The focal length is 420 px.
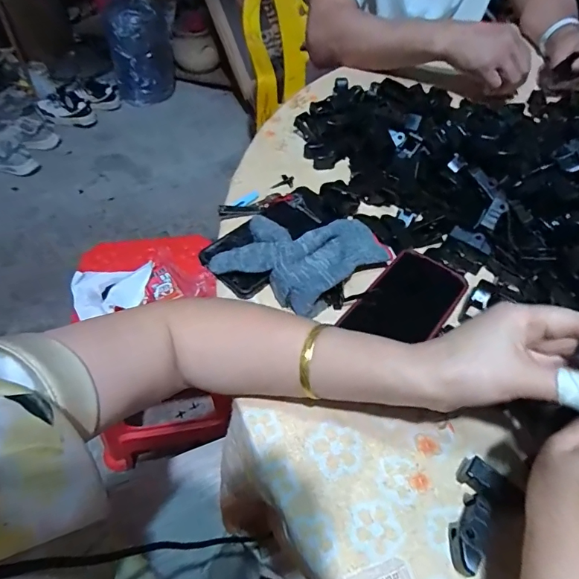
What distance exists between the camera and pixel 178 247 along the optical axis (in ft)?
2.91

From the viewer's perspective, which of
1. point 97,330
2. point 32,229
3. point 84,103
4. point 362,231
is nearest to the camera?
point 97,330

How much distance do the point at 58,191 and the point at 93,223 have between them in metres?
0.30

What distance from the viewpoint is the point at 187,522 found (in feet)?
1.68

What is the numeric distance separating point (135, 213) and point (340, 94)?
131.6 centimetres

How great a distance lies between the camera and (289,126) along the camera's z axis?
601 millimetres

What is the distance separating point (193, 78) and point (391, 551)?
8.467 ft

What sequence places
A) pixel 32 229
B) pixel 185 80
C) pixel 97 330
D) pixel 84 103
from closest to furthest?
pixel 97 330 → pixel 32 229 → pixel 84 103 → pixel 185 80

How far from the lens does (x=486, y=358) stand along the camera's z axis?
0.832 feet

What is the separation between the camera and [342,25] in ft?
2.40

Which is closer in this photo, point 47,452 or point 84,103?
point 47,452

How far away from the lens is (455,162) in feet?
1.69

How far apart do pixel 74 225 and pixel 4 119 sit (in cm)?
89.1

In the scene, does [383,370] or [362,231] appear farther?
[362,231]

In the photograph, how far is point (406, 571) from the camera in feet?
0.94

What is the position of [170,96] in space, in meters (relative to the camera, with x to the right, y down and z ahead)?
(-0.661, -1.069, 2.333)

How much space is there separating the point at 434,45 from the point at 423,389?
614mm

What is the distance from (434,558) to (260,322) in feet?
0.67

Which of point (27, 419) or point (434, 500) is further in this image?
point (434, 500)

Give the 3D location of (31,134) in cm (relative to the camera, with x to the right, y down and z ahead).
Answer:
(-116.6, -70.1, 190.5)

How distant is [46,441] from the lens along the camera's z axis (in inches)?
9.03

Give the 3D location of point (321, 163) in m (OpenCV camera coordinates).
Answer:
(0.042, -0.167, 0.557)

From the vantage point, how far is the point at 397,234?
0.47m
